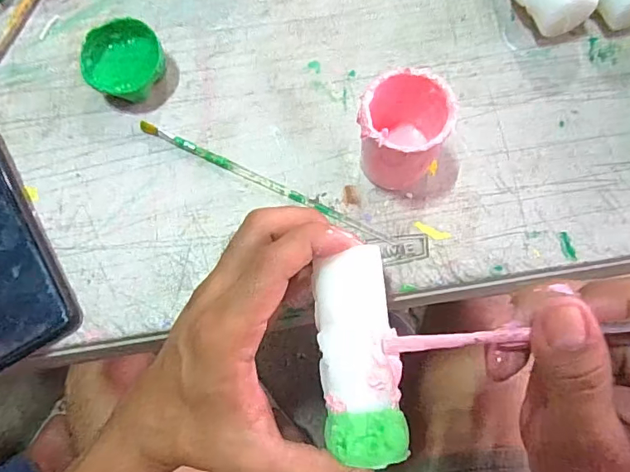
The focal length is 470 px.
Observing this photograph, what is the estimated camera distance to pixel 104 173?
319 millimetres

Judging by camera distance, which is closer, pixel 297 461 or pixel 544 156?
pixel 297 461

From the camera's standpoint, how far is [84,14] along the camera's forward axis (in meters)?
0.360

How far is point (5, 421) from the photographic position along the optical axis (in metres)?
1.010

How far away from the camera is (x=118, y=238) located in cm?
30.7

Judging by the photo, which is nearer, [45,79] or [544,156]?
[544,156]

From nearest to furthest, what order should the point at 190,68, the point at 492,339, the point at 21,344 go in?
the point at 492,339 → the point at 21,344 → the point at 190,68

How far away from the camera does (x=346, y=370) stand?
228 millimetres

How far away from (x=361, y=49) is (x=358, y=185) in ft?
0.347

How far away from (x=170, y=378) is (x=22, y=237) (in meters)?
0.148

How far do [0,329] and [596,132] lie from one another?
0.398 metres

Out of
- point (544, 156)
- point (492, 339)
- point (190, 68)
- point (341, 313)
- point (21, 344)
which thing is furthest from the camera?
point (190, 68)

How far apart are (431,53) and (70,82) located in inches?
10.36

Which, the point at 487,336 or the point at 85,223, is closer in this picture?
the point at 487,336

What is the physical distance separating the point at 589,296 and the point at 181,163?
25.2 cm

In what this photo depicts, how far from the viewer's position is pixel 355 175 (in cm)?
31.2

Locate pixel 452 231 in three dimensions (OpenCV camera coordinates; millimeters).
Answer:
(87, -3, 298)

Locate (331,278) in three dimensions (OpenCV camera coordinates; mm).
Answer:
(9, 21, 235)

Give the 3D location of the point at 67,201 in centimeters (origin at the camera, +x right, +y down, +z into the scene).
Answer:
(-16.7, -2.3, 31.6)

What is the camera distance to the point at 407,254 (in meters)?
0.296

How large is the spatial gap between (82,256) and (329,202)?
0.538 feet

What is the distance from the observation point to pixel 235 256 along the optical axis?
23.0cm

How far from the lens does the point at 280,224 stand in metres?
0.234
